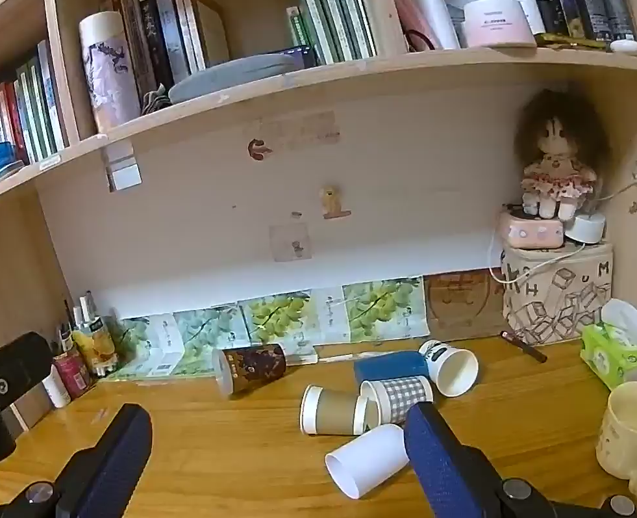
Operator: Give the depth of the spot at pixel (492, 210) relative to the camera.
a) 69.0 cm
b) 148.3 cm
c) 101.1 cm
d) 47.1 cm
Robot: a) 69.0 cm
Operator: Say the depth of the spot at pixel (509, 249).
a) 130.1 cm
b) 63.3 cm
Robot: b) 63.3 cm
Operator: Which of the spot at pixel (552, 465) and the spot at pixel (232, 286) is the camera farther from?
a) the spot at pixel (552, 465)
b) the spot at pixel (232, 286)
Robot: b) the spot at pixel (232, 286)
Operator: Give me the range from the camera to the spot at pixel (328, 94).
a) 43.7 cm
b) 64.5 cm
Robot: b) 64.5 cm
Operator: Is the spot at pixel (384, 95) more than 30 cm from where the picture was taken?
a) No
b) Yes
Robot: b) Yes
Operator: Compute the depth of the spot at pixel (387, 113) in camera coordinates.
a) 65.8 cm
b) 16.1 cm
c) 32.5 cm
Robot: a) 65.8 cm
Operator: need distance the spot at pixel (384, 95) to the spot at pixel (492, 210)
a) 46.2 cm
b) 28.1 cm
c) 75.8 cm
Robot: b) 28.1 cm
